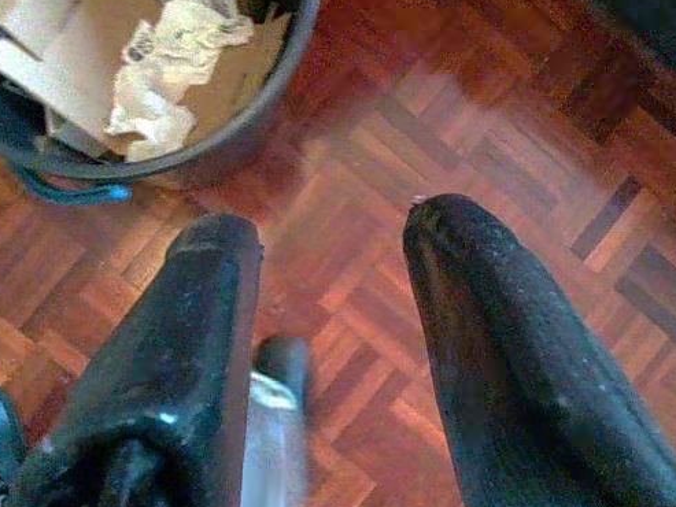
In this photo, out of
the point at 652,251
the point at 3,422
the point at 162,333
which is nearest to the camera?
the point at 162,333

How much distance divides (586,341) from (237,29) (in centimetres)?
52.2

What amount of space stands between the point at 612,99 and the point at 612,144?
55 mm

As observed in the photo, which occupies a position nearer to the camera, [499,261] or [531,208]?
[499,261]

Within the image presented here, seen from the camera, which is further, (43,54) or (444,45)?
(444,45)

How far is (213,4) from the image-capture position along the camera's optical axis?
512 mm

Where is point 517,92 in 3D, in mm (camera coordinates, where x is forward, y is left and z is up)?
(678, -217, 195)

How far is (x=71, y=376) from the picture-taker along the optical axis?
0.625 meters

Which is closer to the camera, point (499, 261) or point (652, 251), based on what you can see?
point (499, 261)

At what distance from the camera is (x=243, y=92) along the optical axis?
51.2 cm

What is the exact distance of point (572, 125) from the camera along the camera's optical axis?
684 millimetres

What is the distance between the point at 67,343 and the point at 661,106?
76.9 centimetres

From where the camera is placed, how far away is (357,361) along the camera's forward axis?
652 mm

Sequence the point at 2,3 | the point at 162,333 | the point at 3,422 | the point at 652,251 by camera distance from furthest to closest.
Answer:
the point at 652,251 → the point at 3,422 → the point at 2,3 → the point at 162,333

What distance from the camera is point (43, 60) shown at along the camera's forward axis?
46.8 cm

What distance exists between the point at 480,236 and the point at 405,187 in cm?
59.4

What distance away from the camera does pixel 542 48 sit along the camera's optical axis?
68.2 cm

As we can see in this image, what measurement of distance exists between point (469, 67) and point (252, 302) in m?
0.658

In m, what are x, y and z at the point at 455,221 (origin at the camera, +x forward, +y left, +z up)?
(0.082, -0.017, 0.005)

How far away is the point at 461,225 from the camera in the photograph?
0.263 ft

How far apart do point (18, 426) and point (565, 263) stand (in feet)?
2.182

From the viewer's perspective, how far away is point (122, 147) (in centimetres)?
50.5

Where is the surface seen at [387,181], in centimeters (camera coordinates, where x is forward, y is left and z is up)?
(66.1, -5.8, 8.5)
